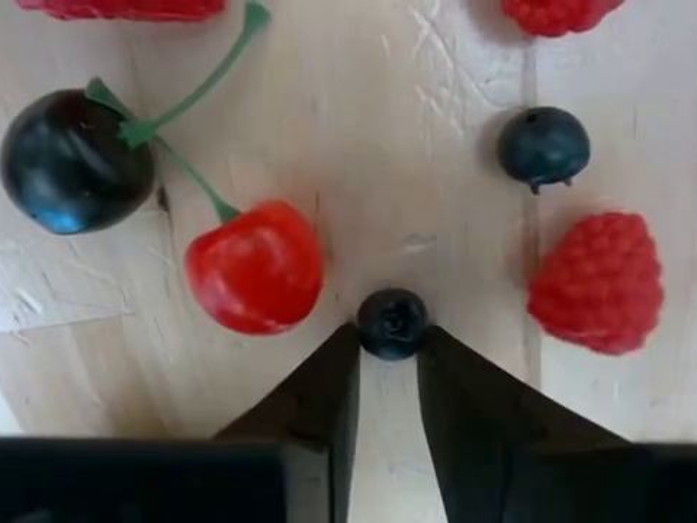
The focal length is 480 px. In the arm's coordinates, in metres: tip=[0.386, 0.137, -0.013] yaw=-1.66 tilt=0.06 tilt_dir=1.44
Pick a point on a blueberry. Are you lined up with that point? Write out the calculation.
Blueberry: pixel (546, 148)
Where the gripper would land: (391, 344)
Error right in the picture ≈ 0.024 m
Error up in the picture ≈ 0.045 m
Picture right, in the arm's axes = (cos(yaw), sin(yaw)) = (cos(-1.66), sin(-1.66)) = (-0.089, -0.996)
Picture up, in the arm's axes = (-sin(yaw), cos(yaw)) = (0.996, -0.089)
Move = error right * picture right + error up * picture up = 0.024 * (-0.089, -0.996) + 0.045 * (0.996, -0.089) = (0.043, -0.028) m
Target = tip + move = (0.386, 0.137) + (0.043, -0.028) = (0.429, 0.109) m
Length of the move = sqrt(0.043^2 + (-0.028)^2) = 0.051 m
Lined up (within 0.02 m)? 0.051 >= 0.02, so no
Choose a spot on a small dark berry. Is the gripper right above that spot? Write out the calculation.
Small dark berry: pixel (394, 320)
Where the gripper would land: (391, 344)
Error right in the picture ≈ -0.001 m
Error up in the picture ≈ 0.011 m
Picture right, in the arm's axes = (cos(yaw), sin(yaw)) = (cos(-1.66), sin(-1.66)) = (-0.089, -0.996)
Picture up, in the arm's axes = (-sin(yaw), cos(yaw)) = (0.996, -0.089)
Move = error right * picture right + error up * picture up = -0.001 * (-0.089, -0.996) + 0.011 * (0.996, -0.089) = (0.011, 0.000) m
Target = tip + move = (0.386, 0.137) + (0.011, 0.000) = (0.397, 0.137) m
Length of the move = sqrt(0.011^2 + 0.000^2) = 0.011 m
Lined up (within 0.02 m)? 0.011 < 0.02, so yes
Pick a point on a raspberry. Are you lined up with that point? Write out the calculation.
Raspberry: pixel (600, 284)
Where the gripper would land: (391, 344)
Error right in the picture ≈ 0.036 m
Error up in the picture ≈ 0.022 m
Picture right, in the arm's axes = (cos(yaw), sin(yaw)) = (cos(-1.66), sin(-1.66)) = (-0.089, -0.996)
Picture up, in the arm's axes = (-sin(yaw), cos(yaw)) = (0.996, -0.089)
Move = error right * picture right + error up * picture up = 0.036 * (-0.089, -0.996) + 0.022 * (0.996, -0.089) = (0.019, -0.038) m
Target = tip + move = (0.386, 0.137) + (0.019, -0.038) = (0.405, 0.099) m
Length of the move = sqrt(0.019^2 + (-0.038)^2) = 0.042 m
Lined up (within 0.02 m)? 0.042 >= 0.02, so no
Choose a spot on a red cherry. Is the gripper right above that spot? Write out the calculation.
Red cherry: pixel (254, 268)
Where the gripper would land: (391, 344)
Error right in the picture ≈ -0.025 m
Error up in the picture ≈ 0.028 m
Picture right, in the arm's axes = (cos(yaw), sin(yaw)) = (cos(-1.66), sin(-1.66)) = (-0.089, -0.996)
Picture up, in the arm's axes = (-sin(yaw), cos(yaw)) = (0.996, -0.089)
Move = error right * picture right + error up * picture up = -0.025 * (-0.089, -0.996) + 0.028 * (0.996, -0.089) = (0.030, 0.022) m
Target = tip + move = (0.386, 0.137) + (0.030, 0.022) = (0.416, 0.159) m
Length of the move = sqrt(0.030^2 + 0.022^2) = 0.037 m
Lined up (within 0.02 m)? 0.037 >= 0.02, so no
